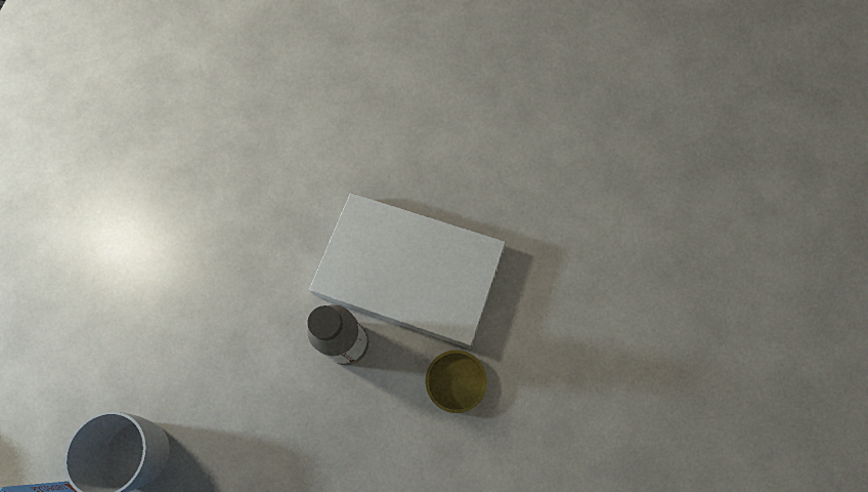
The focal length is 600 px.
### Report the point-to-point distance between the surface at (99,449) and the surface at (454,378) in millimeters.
371 mm

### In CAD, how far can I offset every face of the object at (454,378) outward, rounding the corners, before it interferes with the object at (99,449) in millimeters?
272 mm

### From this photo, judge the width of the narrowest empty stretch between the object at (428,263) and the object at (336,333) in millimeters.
13 mm

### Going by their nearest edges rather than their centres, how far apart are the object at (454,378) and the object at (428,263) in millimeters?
6 mm

